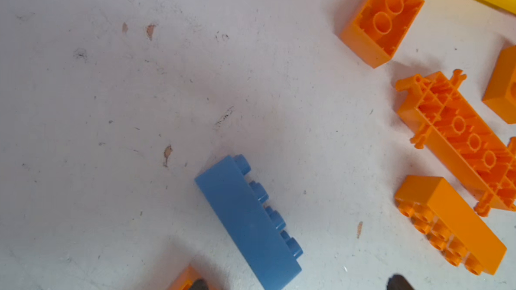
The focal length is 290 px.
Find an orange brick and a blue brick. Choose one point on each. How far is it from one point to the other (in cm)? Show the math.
Orange brick: pixel (374, 31), depth ~ 18.0 cm
Blue brick: pixel (270, 250), depth ~ 13.9 cm
Difference in the image plane ~ 12.6 cm
Depth difference = 18.0 - 13.9 = 4.1 cm
Distance = sqrt(difference in the image plane**2 + depth difference**2) = sqrt(12.6**2 + 4.1**2) = 13.3 cm
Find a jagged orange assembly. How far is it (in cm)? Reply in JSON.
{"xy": [446, 125], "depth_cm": 19.0}
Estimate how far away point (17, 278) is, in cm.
13.3
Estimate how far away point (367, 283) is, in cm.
18.5
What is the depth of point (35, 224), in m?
0.137
